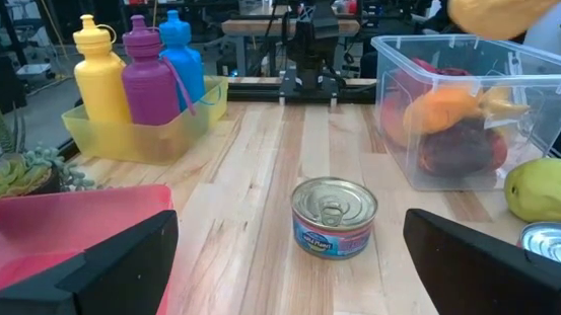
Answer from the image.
[request] How far off is the spot at (345, 22) from whoever took this picture?
[A] 1131 mm [B] 4643 mm [C] 1811 mm [D] 2900 mm
[reply] C
[request] Quick one: depth of the spot at (386, 25)?
[A] 2584 mm [B] 737 mm [C] 1380 mm
[reply] A
[request] The spot at (386, 25) and the spot at (134, 61): distance?
[A] 5798 mm [B] 3829 mm [C] 2529 mm [D] 8779 mm
[reply] C
[request] Is the spot at (505, 230) more in the foreground than the spot at (134, 61)?
[A] Yes [B] No
[reply] A
[request] what's the real distance the spot at (224, 70) to the spot at (505, 230)
[A] 2497 mm [B] 4132 mm
[reply] A
[request] Between the spot at (220, 131) and the spot at (353, 284), what's the distance?
[A] 242 mm [B] 98 mm [C] 154 mm [D] 381 mm
[reply] D
